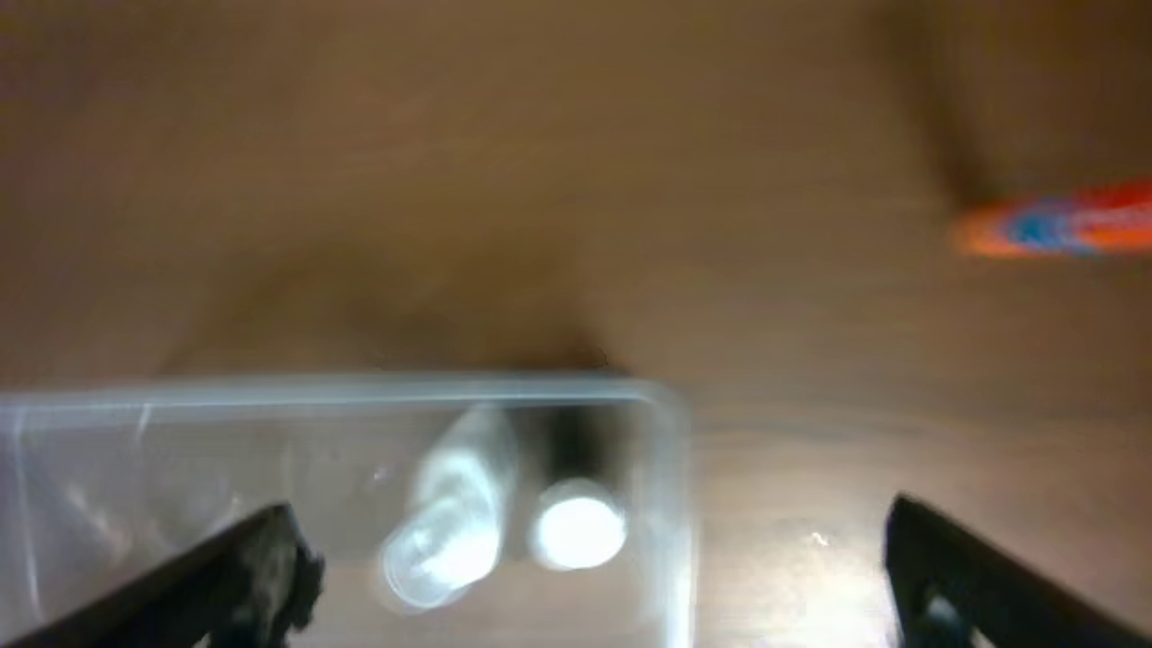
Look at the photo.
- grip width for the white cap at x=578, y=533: 0.04m.
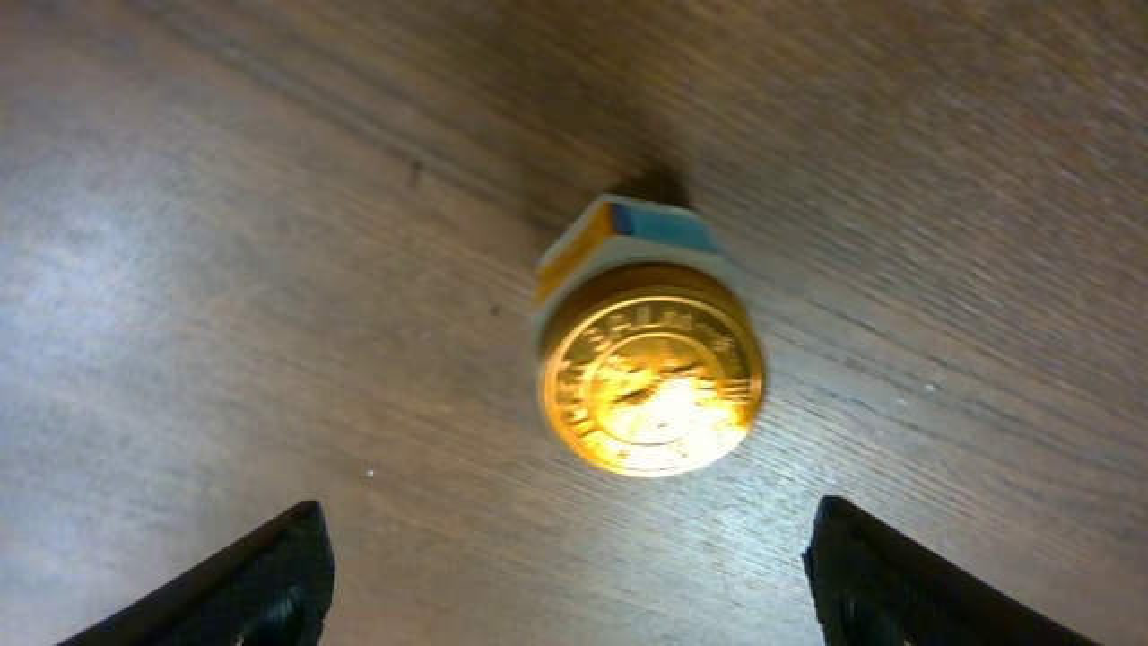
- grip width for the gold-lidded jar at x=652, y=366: 0.04m.
